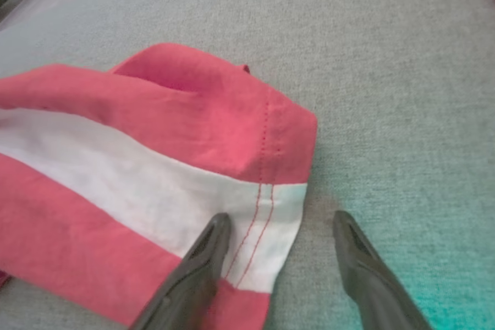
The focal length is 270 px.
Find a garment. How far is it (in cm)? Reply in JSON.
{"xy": [87, 162], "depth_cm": 11.1}
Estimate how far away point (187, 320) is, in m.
0.073
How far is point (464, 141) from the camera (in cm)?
9.6
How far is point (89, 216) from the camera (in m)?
0.104
